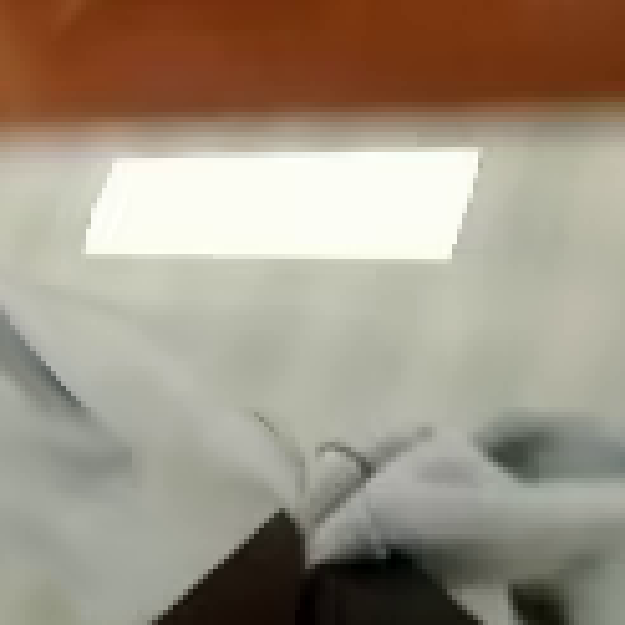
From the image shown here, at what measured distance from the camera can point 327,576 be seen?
166 millimetres

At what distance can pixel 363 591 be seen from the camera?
0.508ft

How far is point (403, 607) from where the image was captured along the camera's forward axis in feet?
0.490

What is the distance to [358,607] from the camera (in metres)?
0.150

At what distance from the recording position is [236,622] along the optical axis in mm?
144
